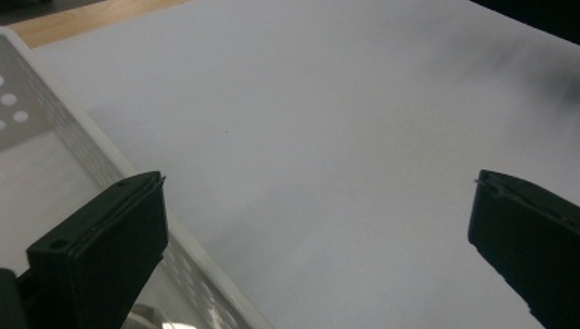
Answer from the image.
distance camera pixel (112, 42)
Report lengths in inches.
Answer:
13.7 in
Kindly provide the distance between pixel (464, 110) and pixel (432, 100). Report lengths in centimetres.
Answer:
3.6 cm
